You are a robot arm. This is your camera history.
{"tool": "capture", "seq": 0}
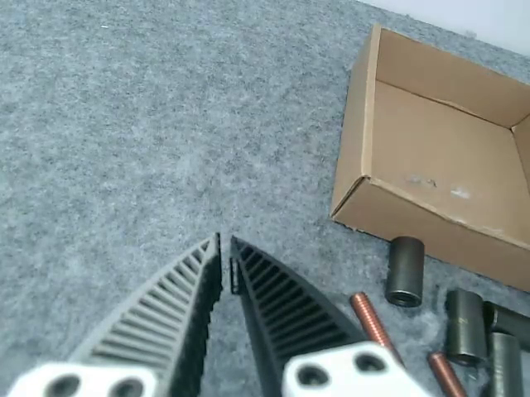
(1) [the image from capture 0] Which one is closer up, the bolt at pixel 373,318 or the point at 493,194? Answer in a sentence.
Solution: Of the bolt at pixel 373,318 and the point at 493,194, the camera is closer to the bolt at pixel 373,318.
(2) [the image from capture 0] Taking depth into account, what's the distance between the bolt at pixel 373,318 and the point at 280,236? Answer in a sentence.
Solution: Measured point to point, the bolt at pixel 373,318 and the point at 280,236 are 0.064 m apart.
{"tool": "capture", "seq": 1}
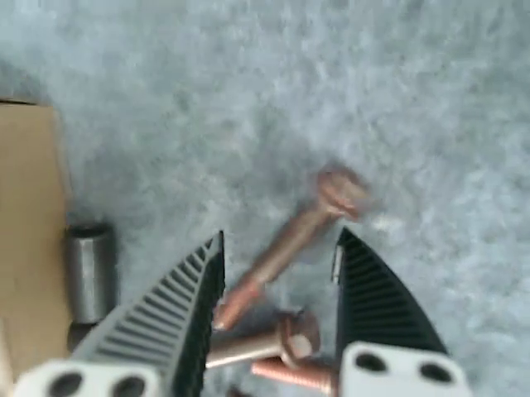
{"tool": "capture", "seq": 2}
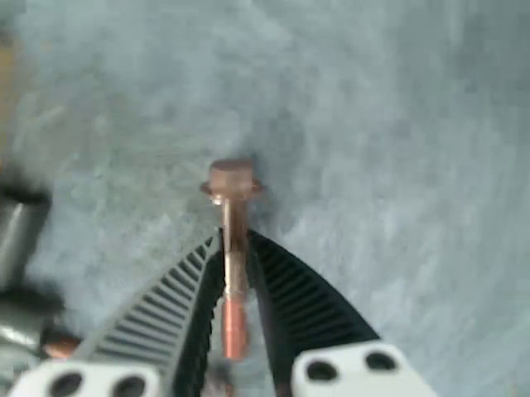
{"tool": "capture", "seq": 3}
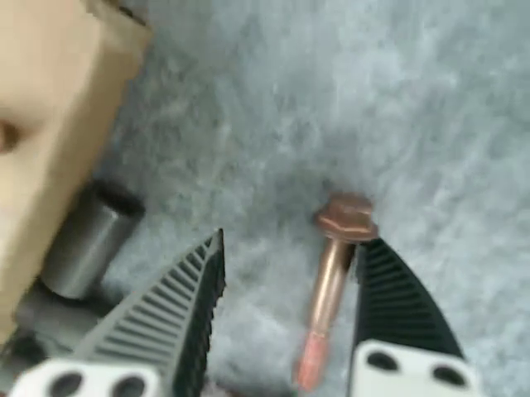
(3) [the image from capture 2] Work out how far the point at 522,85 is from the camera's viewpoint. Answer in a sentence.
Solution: From the lens, the point at 522,85 is about 0.104 m away.
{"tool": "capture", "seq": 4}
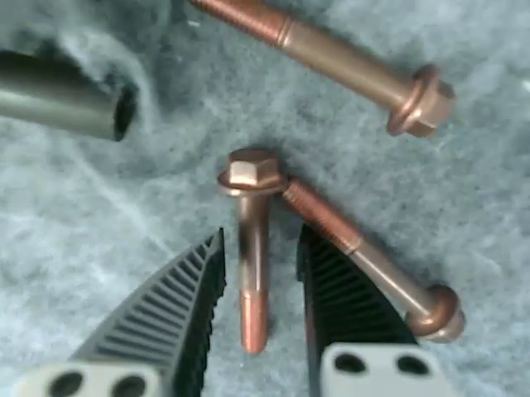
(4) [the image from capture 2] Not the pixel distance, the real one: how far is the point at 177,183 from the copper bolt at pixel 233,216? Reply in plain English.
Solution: Straight-line distance, the point at 177,183 to the copper bolt at pixel 233,216: 0.023 m.
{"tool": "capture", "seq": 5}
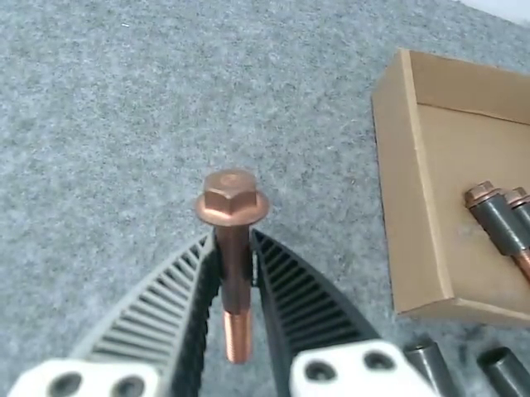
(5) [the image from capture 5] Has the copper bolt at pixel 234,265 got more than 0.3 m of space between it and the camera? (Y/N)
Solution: N
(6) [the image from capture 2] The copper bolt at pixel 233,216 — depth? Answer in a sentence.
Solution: The estimated depth of the copper bolt at pixel 233,216 from the camera is 0.120 m.
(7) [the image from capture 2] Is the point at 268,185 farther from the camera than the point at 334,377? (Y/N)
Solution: Y
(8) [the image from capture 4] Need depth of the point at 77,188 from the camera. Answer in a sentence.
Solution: From where the picture was taken, the point at 77,188 is about 0.125 m away.
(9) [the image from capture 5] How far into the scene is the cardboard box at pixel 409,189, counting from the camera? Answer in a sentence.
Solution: The cardboard box at pixel 409,189 lies at roughly 0.220 m from the camera.
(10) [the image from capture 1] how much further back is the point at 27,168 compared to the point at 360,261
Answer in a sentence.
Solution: The distance from the camera to the point at 27,168 exceeds that to the point at 360,261 by 0.024 m.
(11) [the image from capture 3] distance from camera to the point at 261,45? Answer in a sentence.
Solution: The distance between the lens and the point at 261,45 is 0.108 m.
